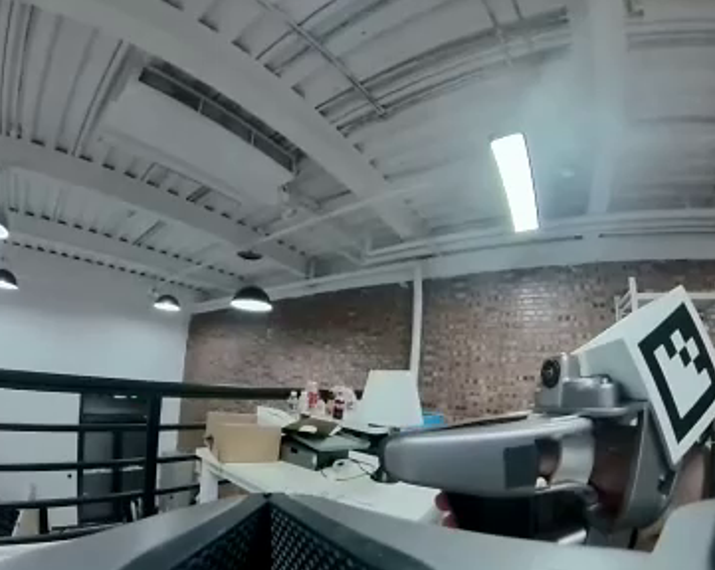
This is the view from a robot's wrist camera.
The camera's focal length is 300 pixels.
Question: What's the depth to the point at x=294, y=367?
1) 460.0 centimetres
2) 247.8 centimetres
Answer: 1) 460.0 centimetres

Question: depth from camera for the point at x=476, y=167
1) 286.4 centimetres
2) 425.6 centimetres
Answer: 1) 286.4 centimetres

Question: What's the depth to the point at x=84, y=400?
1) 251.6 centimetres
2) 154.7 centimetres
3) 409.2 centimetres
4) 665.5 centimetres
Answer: 3) 409.2 centimetres

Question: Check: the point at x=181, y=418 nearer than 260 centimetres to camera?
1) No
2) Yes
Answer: 1) No

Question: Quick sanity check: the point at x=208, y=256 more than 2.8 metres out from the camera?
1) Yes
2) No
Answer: 1) Yes

